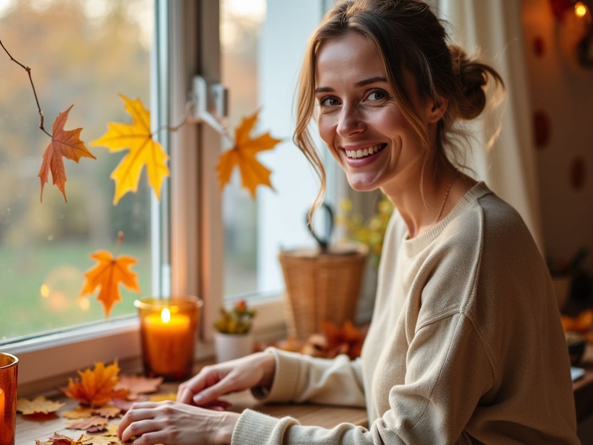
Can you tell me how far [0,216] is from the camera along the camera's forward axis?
1335 mm

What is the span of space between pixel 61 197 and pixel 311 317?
64 cm

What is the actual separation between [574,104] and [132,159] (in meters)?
1.73

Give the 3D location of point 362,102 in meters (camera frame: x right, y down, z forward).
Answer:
(0.11, -0.19, 1.18)

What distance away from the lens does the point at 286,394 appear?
4.53ft

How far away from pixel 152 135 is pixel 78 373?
458mm

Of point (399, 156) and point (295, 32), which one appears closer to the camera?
point (399, 156)

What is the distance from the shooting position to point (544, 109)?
2.36 metres

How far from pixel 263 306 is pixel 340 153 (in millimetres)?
724

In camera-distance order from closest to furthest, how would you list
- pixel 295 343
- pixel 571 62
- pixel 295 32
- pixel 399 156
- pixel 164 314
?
pixel 399 156
pixel 164 314
pixel 295 343
pixel 295 32
pixel 571 62

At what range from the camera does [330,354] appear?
1.60 m

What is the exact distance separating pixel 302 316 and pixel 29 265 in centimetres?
65

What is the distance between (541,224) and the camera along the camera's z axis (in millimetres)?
2385

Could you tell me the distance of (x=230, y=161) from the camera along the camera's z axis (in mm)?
1502

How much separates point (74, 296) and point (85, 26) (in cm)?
56

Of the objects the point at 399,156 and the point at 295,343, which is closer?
the point at 399,156

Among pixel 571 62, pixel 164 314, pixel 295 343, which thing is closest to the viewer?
pixel 164 314

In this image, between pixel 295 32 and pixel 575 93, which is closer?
pixel 295 32

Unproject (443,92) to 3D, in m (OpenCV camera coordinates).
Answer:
(0.24, -0.21, 1.18)

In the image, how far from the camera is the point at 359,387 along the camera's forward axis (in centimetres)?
141

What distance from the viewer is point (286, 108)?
2.12m

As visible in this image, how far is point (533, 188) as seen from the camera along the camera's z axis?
6.58 ft

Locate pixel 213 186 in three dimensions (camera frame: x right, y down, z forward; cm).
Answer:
(-19, -8, 165)
